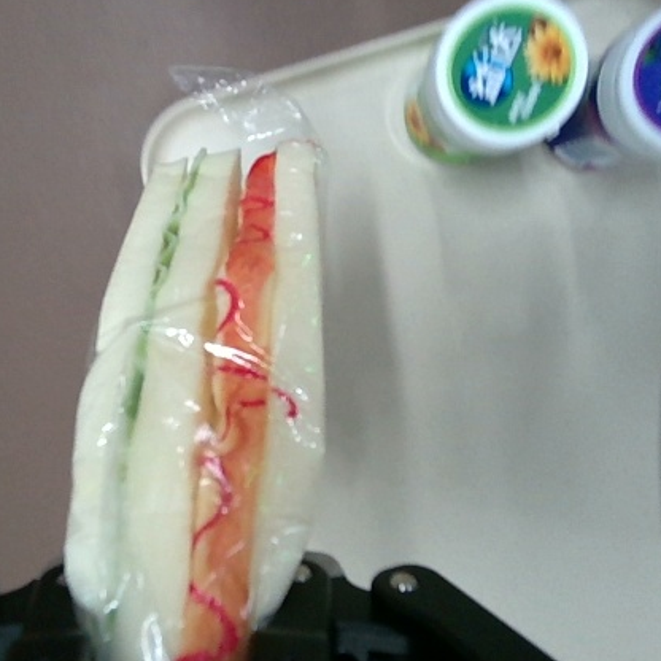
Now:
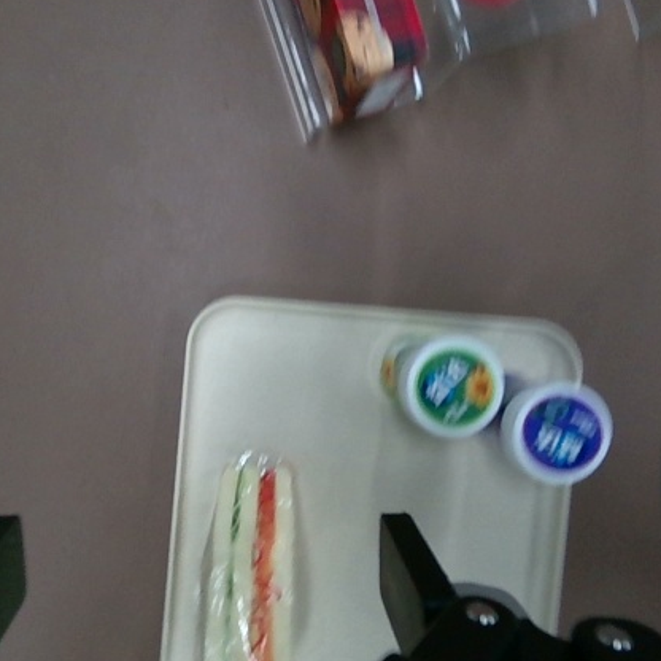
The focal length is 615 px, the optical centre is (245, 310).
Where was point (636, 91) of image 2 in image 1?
out of view
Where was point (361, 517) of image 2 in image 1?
[448, 325]
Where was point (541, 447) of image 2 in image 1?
out of view
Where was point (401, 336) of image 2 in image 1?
[418, 69]
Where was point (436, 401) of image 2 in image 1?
[489, 97]
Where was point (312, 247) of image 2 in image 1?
out of view
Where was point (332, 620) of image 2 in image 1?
[456, 463]
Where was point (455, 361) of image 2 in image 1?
[498, 28]
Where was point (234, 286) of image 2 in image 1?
[180, 93]
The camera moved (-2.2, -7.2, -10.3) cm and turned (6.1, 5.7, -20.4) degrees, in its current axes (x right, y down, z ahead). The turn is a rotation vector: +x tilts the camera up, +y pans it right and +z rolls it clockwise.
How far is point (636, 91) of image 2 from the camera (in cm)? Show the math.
Same point in image 1: out of view, so can't triangulate
Depth ~ 41.6 cm
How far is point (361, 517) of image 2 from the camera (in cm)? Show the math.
Same point in image 1: (448, 325)
Lens distortion: small
With the camera's turn undone = (448, 325) rotated by (-6.1, -5.7, 20.4) degrees = (357, 447)
Shift in y = 447 - 517 = -70 px
Pixels from centre = 447 - 310 = 137 px
Depth = (focal length * move down - pixels from centre * move ahead) / shift = (615 * (-7.2) - 137 * (-10.3)) / (-70) = (-4428 - (-1411.1)) / (-70) = -3016.9 / (-70) = 43.1 cm
